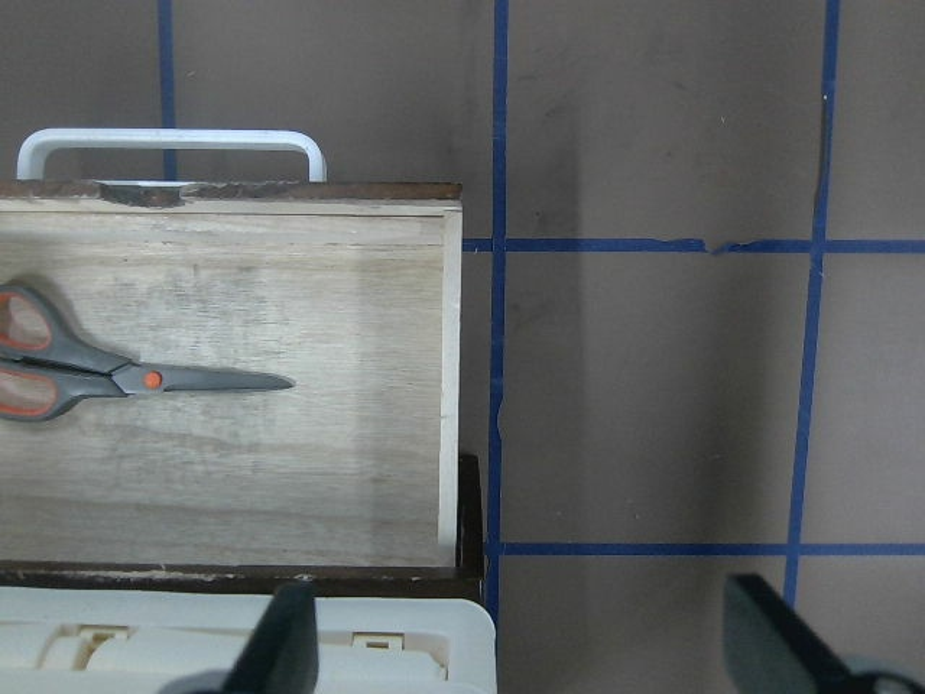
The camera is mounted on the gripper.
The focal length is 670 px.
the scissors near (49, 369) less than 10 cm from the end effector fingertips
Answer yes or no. no
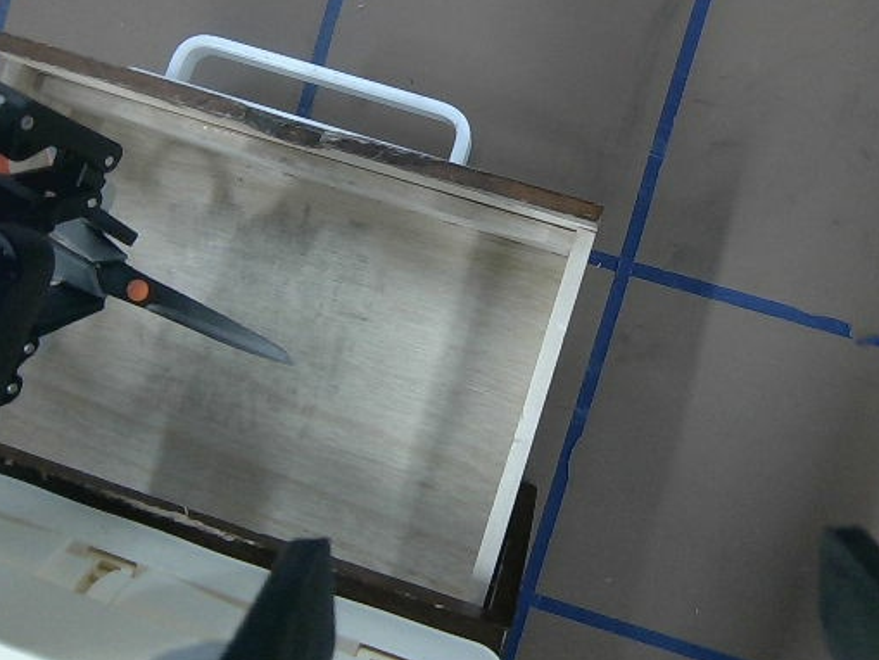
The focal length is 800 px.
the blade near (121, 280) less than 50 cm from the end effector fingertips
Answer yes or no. yes
